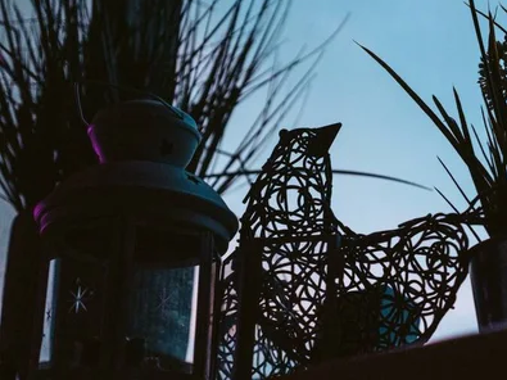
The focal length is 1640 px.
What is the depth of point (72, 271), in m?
1.064
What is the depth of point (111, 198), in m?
1.016
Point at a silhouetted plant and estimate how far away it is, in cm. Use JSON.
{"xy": [506, 126], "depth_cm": 104.1}
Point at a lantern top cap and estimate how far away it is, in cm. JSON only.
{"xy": [144, 132], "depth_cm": 106.0}
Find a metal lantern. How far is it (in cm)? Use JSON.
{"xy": [131, 253], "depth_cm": 101.5}
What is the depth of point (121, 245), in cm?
101.4
